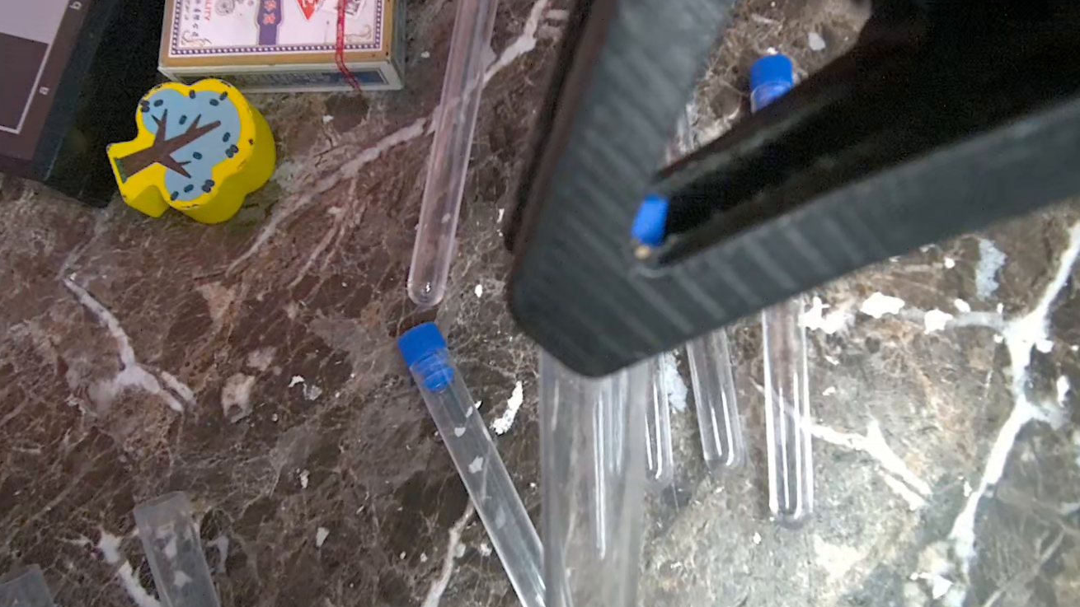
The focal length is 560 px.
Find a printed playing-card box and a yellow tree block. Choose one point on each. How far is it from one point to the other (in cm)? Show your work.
Printed playing-card box: pixel (254, 20), depth ≈ 21.1 cm
Yellow tree block: pixel (199, 157), depth ≈ 20.7 cm
Gap in the image plane ≈ 5.3 cm
Depth gap = 21.1 - 20.7 = 0.4 cm
Total distance = √(gap in the image plane² + depth gap²) = √(5.3² + 0.4²) = 5.3 cm
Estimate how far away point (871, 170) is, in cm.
5.2
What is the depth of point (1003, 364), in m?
0.202
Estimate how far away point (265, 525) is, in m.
0.201
